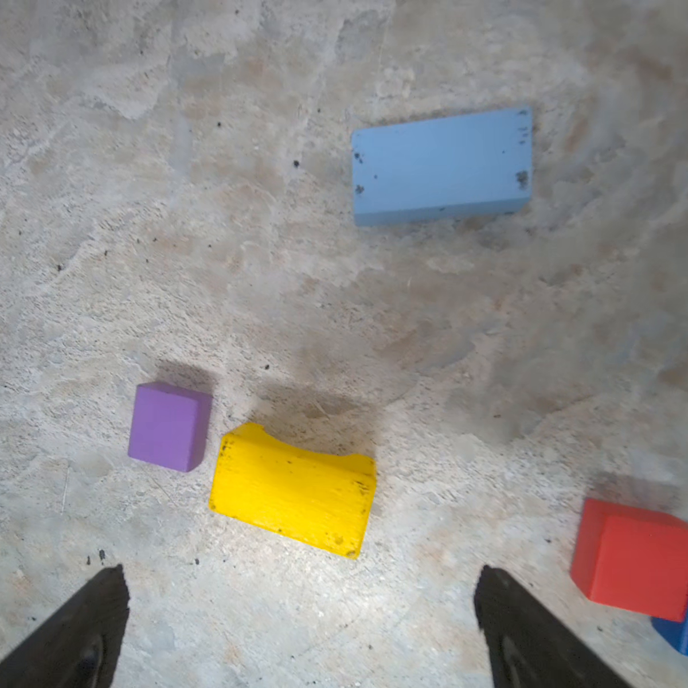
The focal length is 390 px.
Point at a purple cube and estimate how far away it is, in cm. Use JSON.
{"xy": [171, 414], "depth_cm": 16.0}
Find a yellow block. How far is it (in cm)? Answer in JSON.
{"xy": [301, 493], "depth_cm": 13.8}
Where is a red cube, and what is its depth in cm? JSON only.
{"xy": [637, 548], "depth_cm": 13.3}
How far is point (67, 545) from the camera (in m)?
0.19
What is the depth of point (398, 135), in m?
0.14
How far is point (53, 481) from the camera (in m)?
0.19
